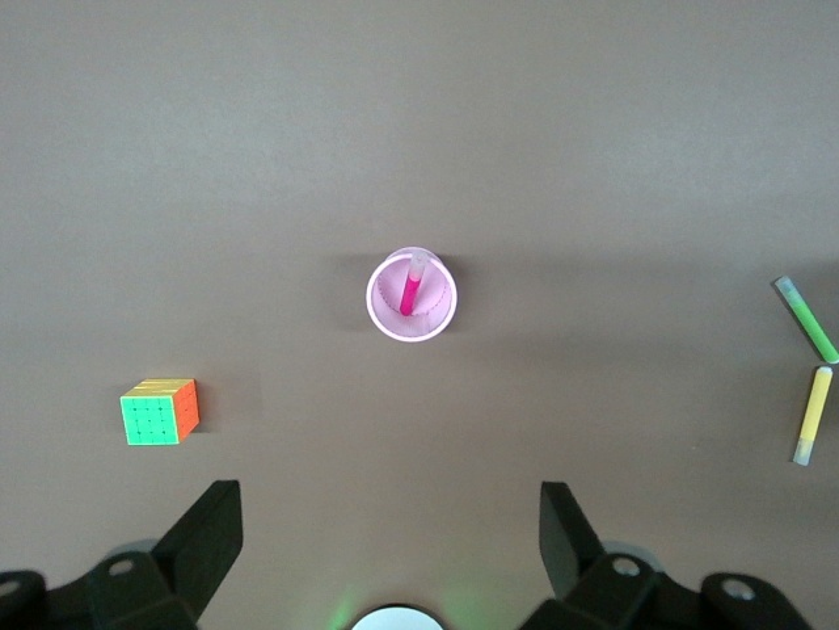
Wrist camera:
**Is the pink marker within 4.8cm of the gripper's line of approach?**
no

**How far forward of the tool tip is the pink marker, along the tool axis (cm)?**
33.9

